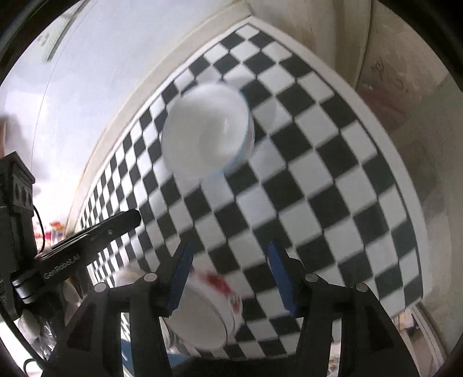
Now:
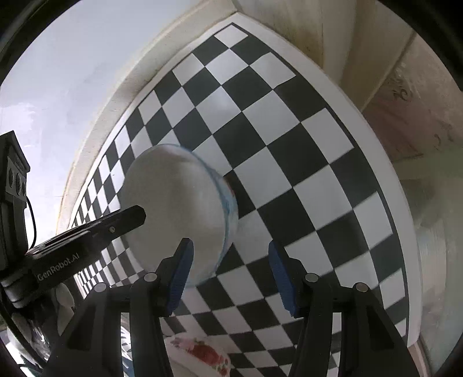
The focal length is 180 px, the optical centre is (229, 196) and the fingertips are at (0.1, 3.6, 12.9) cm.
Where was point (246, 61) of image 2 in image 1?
[257, 49]
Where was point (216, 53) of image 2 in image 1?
[235, 45]
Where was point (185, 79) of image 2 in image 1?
[212, 62]
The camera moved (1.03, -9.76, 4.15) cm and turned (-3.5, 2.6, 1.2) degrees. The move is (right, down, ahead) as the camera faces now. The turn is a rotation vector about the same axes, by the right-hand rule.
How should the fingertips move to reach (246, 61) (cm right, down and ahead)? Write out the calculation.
Same point in image 1: (257, 49)
Lens distortion: too large to triangulate
Depth ≈ 16.3 cm
Right of the camera ≈ 1.9 cm
Down from the camera ≈ -15.5 cm
From the fingertips = (right, down, depth) − fingertips = (1.9, -15.5, 16.3) − (0.1, 3.6, 12.9) = (1.8, -19.1, 3.4) cm
Is that point where the fingertips would close? no
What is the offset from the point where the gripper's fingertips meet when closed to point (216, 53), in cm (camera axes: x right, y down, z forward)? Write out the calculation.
Same point in image 1: (235, 45)
Lens distortion: too large to triangulate
Depth ≈ 17.6 cm
Right of the camera ≈ -1.7 cm
Down from the camera ≈ -18.2 cm
From the fingertips = (right, down, depth) − fingertips = (-1.7, -18.2, 17.6) − (0.1, 3.6, 12.9) = (-1.8, -21.8, 4.7) cm
Is that point where the fingertips would close? no
